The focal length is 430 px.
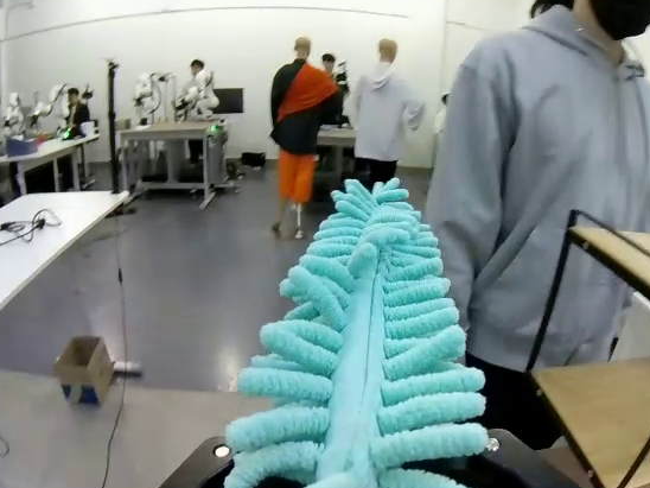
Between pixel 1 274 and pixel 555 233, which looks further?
pixel 1 274

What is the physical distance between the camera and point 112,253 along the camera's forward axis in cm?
331.8

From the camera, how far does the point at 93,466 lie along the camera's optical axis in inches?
53.79

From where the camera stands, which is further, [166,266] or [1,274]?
[166,266]

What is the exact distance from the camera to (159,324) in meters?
2.395

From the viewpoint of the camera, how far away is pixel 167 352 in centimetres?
215.4

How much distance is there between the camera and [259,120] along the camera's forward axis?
6.052 m

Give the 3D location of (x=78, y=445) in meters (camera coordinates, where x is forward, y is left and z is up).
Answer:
(1.443, 1.028, -0.820)

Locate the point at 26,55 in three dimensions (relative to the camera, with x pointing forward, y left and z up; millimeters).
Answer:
(5004, 4540, 2933)

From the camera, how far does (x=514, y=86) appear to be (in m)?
0.565

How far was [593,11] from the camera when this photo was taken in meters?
0.505

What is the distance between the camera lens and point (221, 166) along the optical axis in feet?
16.933

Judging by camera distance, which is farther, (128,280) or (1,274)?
(128,280)

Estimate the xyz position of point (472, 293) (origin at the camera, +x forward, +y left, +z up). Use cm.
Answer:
(69.5, -24.9, -8.3)

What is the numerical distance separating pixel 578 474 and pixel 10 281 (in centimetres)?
128.3

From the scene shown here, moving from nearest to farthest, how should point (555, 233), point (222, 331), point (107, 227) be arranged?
point (555, 233) → point (222, 331) → point (107, 227)

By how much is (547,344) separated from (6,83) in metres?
7.449

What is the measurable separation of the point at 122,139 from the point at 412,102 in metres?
2.981

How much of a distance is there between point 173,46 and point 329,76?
3.232 meters

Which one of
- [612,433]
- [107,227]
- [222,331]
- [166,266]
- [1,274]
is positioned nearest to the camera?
[612,433]

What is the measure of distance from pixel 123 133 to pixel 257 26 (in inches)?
102.47

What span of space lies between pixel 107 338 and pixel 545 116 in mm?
2390

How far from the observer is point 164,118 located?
16.743 ft
